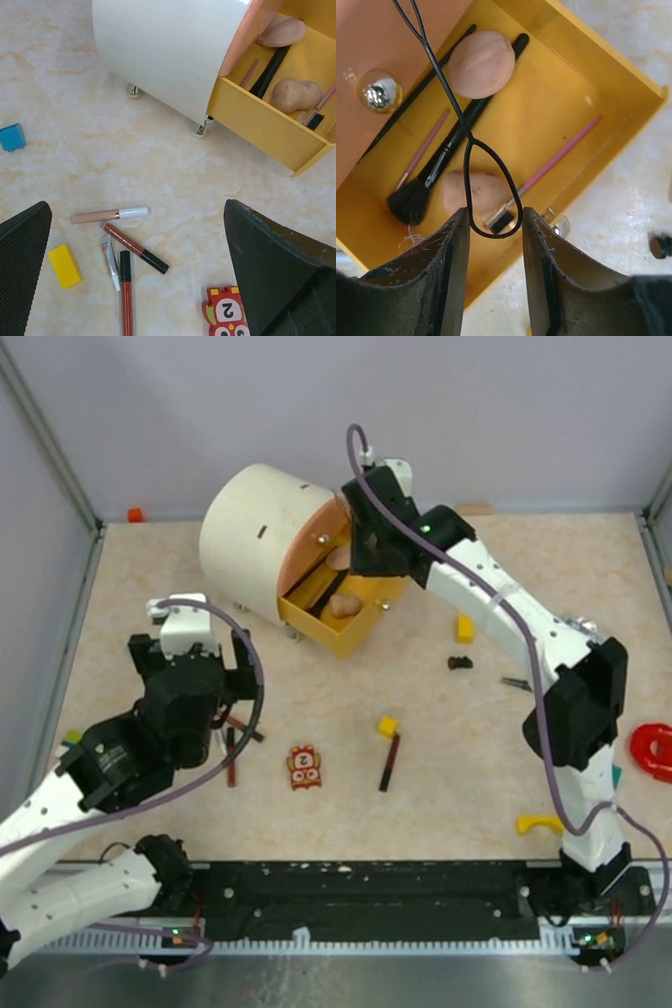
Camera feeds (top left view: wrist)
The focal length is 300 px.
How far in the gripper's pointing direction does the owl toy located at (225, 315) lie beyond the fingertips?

0.014 metres

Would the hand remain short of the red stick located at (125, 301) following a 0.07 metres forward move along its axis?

No

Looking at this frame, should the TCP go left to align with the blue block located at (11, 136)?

Yes

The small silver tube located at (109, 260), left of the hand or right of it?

Left

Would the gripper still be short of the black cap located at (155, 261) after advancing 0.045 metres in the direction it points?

Yes

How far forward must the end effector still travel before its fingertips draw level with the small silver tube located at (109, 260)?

0.079 metres

